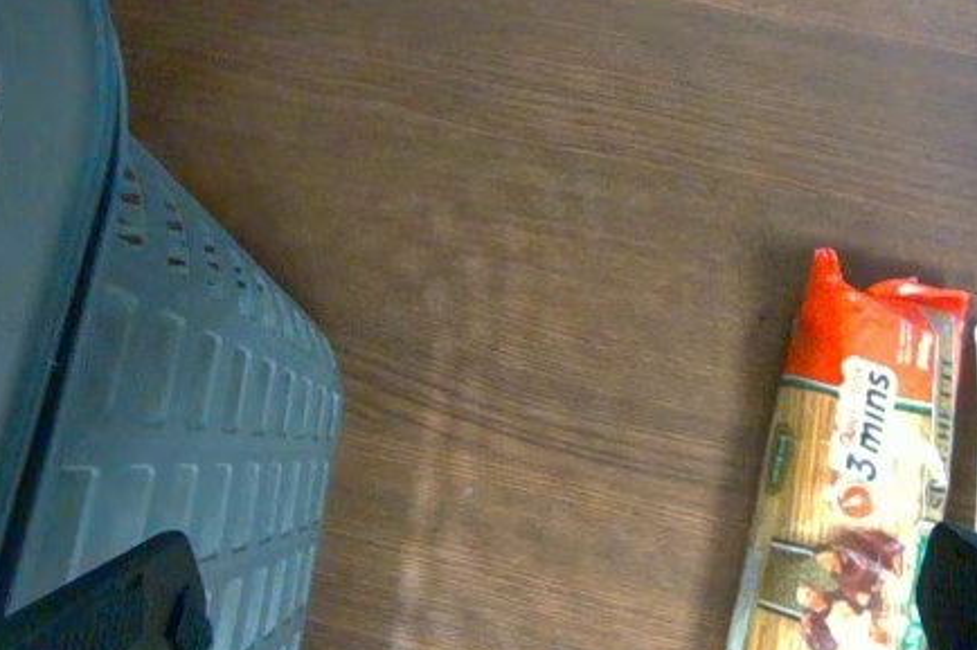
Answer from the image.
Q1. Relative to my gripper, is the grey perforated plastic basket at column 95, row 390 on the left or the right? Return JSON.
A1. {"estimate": "left"}

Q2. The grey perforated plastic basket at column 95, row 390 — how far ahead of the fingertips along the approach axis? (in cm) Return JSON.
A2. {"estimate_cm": 5.6}

